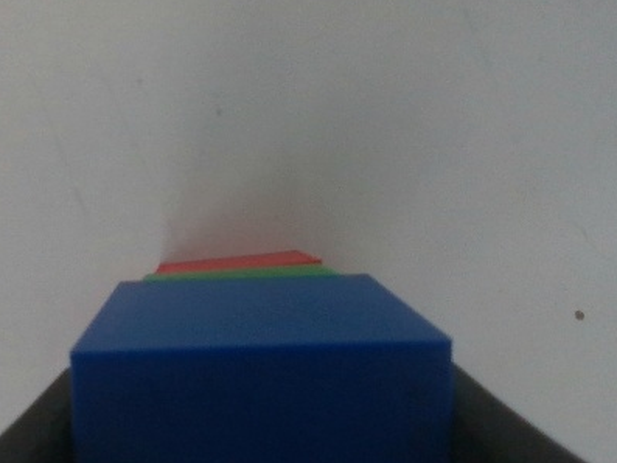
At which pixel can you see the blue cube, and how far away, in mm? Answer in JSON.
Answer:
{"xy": [261, 400], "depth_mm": 106}

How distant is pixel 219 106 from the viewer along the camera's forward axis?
0.24 meters

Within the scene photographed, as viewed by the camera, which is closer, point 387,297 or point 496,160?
point 387,297

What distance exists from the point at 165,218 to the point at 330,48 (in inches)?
3.17

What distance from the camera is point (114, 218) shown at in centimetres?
23.4

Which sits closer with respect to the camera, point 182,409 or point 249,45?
point 182,409

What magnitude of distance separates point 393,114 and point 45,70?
11.9cm

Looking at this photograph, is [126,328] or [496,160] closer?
[126,328]

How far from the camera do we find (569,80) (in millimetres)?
252

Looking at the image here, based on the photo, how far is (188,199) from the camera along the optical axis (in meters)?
0.24

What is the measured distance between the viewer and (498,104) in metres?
0.25

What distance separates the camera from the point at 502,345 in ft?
0.82

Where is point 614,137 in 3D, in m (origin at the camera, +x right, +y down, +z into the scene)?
(0.104, -0.032, 0.254)

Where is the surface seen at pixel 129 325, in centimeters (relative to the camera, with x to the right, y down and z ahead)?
(-3.1, 1.7, 12.2)

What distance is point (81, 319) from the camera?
234 mm

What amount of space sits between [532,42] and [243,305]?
0.16 meters

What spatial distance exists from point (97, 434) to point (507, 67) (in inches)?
7.81

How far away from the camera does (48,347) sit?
233mm
